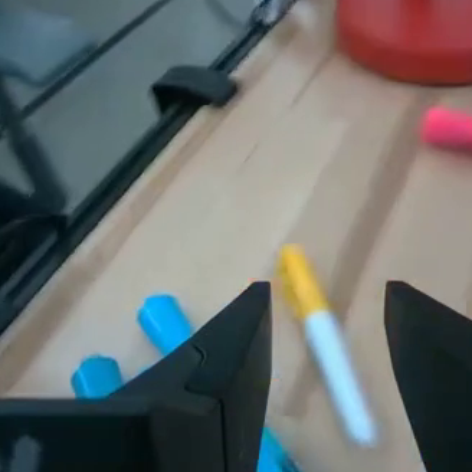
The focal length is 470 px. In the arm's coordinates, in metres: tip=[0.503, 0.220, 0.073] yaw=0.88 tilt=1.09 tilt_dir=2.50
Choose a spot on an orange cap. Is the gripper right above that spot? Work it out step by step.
Orange cap: at (298, 279)
Spot straight below the gripper: (333, 419)
Offset right in the picture ≈ -0.010 m
Offset up in the picture ≈ 0.055 m
Picture right, in the arm's axes = (cos(yaw), sin(yaw)) = (cos(0.88), sin(0.88)) = (0.637, 0.771)
Picture up, in the arm's axes = (-sin(yaw), cos(yaw)) = (-0.771, 0.637)
Move = offset right × picture right + offset up × picture up = -0.010 × (0.637, 0.771) + 0.055 × (-0.771, 0.637) = (-0.049, 0.027) m
Goal = tip + move = (0.503, 0.220) + (-0.049, 0.027) = (0.454, 0.247) m
Length of the move = √((-0.049)² + 0.027²) = 0.056 m
Lined up (within 0.02 m)? 0.056 ≥ 0.02, so no
